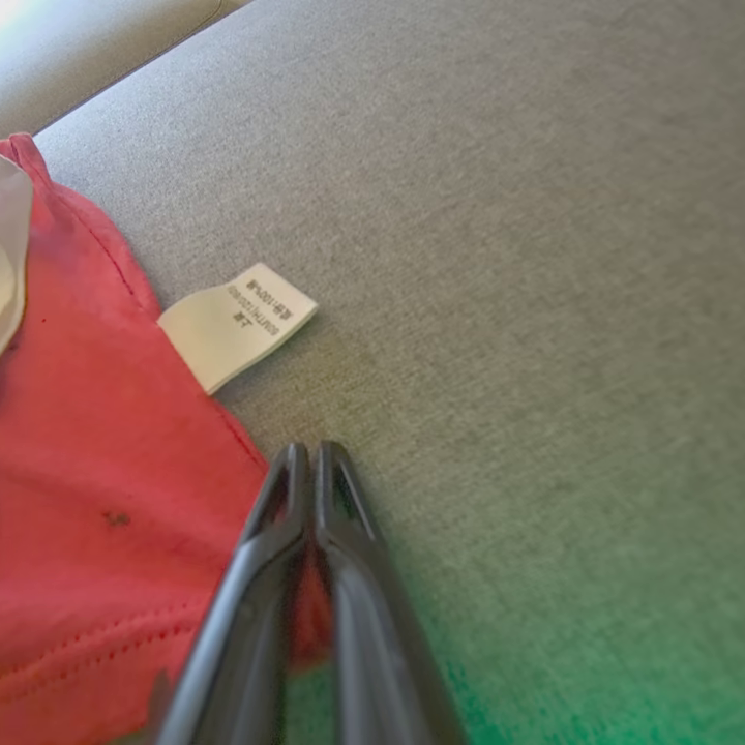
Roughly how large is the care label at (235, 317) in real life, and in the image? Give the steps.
True span ≈ 3.0 cm
Endpoints: (183, 358), (286, 280)
Span in pixels = √((286 - 183)² + (358 - 280)²) = 129 px
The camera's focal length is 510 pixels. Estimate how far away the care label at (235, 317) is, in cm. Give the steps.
Depth = focal length × true span / span in pixels = 510 × 3.0 / 129 = 11.9 cm
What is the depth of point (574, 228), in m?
0.102
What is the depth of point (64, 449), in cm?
11.6
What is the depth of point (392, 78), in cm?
15.5
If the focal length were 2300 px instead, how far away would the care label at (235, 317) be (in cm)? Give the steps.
Depth = focal length × true span / span in pixels = 2300 × 3.0 / 129 = 53.5 cm
